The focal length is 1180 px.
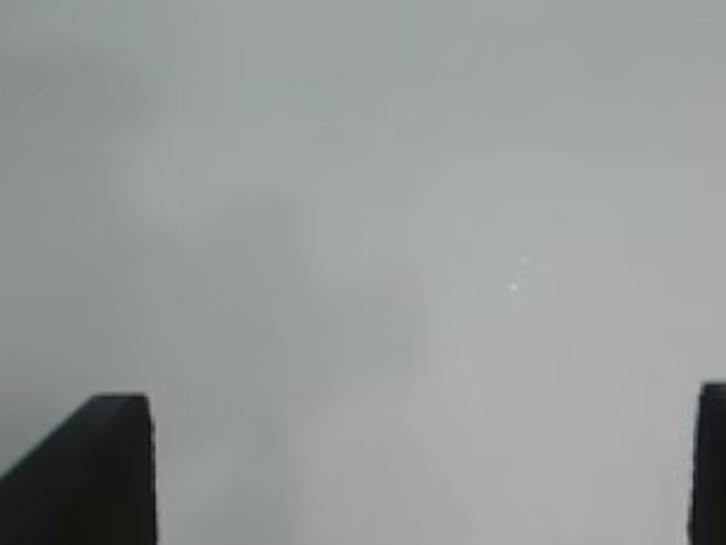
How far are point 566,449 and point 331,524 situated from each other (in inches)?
2.83

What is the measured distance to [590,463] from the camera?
0.350 m

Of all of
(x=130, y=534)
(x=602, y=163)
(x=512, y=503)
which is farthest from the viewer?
(x=602, y=163)

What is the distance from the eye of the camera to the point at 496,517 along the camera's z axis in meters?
0.344

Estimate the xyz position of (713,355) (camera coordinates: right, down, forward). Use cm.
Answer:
(10.7, 2.5, 36.4)

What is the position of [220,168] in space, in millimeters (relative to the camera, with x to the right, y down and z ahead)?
(-49, -35, 401)

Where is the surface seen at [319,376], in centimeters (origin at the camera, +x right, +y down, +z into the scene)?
(-1.3, 3.1, 36.5)

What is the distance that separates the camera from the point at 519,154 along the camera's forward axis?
40.0 cm

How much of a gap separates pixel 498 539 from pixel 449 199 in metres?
0.112

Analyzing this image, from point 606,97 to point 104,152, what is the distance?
0.576 ft

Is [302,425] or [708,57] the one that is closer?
[302,425]

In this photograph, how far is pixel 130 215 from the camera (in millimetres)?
394

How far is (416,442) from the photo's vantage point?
354mm

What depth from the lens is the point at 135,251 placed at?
38.7 cm

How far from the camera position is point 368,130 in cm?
40.6

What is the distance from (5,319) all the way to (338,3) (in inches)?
6.43

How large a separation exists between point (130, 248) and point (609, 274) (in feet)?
0.509

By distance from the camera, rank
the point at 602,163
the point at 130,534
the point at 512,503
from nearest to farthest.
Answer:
the point at 130,534 < the point at 512,503 < the point at 602,163

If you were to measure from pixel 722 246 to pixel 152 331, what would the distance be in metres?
0.184

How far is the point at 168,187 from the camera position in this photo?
15.67 inches

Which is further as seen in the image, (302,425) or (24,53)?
(24,53)

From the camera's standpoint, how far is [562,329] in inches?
14.53
